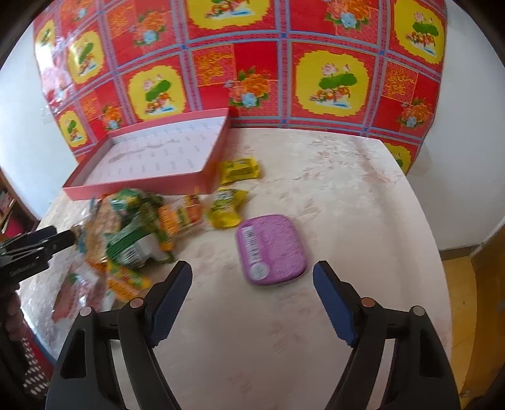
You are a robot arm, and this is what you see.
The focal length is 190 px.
The purple tin seen at (271, 249), compared to the shallow pink box seen at (148, 186), appears on the right side in the image.
the on-screen vertical direction for getting the shallow pink box seen at (148, 186) to the purple tin seen at (271, 249) is down
